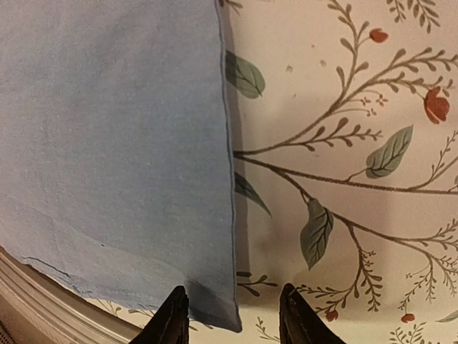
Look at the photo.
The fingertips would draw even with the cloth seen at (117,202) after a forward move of 0.026 m.
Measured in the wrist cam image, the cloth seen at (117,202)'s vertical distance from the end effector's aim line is 0.029 m up.
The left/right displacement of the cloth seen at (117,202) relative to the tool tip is 0.054 m left.
